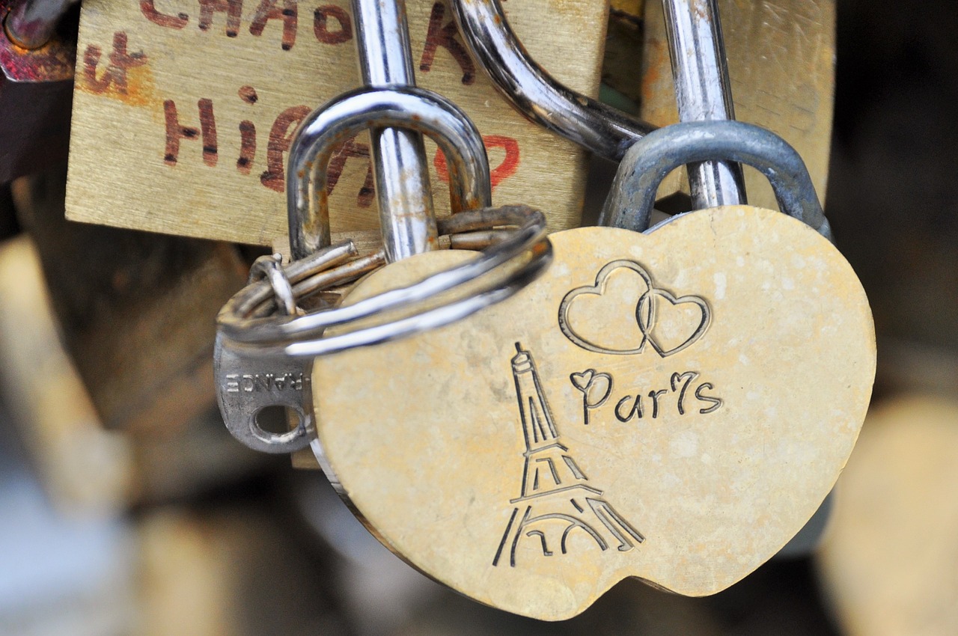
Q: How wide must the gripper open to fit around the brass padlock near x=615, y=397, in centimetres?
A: 5.1
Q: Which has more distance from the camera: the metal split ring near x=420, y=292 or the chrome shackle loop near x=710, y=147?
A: chrome shackle loop
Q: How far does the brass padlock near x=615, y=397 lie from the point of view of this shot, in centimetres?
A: 10.5
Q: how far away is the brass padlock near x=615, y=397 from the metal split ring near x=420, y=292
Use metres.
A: 0.026
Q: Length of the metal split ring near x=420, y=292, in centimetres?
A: 2.7
